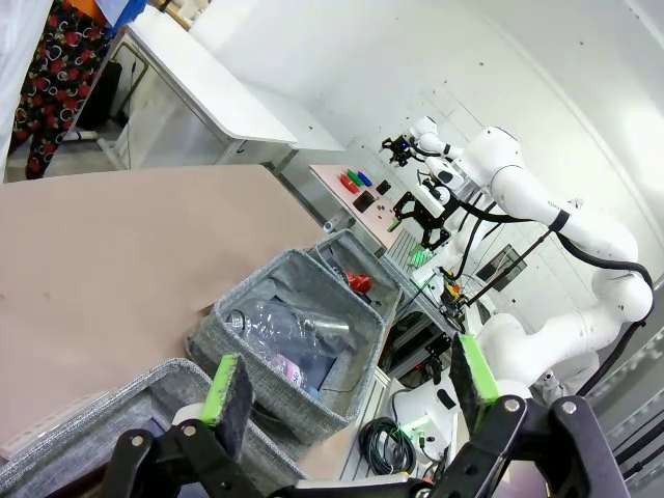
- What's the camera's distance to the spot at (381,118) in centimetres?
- 322cm.
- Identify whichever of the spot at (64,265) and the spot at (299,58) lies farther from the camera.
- The spot at (299,58).
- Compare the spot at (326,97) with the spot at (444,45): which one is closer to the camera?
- The spot at (444,45).
